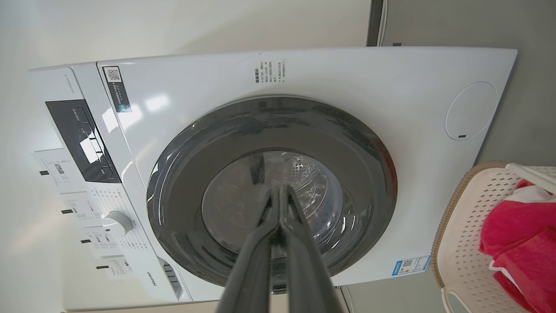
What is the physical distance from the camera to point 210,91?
1.171 feet

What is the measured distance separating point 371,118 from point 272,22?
25.84 inches

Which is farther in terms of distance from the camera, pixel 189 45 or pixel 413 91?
pixel 189 45

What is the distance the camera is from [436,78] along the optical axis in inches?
15.20

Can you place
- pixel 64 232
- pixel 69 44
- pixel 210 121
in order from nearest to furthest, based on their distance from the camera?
pixel 210 121
pixel 64 232
pixel 69 44

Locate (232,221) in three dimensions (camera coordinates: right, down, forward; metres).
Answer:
(-0.113, 0.120, 0.527)

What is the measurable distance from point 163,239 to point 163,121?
248 millimetres

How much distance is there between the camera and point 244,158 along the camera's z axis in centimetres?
44.8

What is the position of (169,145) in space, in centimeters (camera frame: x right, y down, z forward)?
(-18.1, -4.6, 35.6)

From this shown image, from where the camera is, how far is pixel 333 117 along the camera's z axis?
0.35m

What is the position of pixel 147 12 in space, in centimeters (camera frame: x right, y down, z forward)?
(-47.0, -58.0, 74.4)

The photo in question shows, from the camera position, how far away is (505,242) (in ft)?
1.25

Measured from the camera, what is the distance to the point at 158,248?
514 millimetres

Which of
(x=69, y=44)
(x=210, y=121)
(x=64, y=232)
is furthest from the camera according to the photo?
(x=69, y=44)

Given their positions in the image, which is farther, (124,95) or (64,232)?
(64,232)

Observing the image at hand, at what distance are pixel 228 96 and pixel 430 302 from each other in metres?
0.90

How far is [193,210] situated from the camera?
1.447ft

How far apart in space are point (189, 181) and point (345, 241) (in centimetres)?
39.3

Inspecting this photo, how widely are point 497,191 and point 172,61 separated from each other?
611mm

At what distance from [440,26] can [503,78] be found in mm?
291

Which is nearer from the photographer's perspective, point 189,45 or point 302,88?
point 302,88

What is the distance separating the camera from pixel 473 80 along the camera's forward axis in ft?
1.30

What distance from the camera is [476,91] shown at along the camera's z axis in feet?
1.33
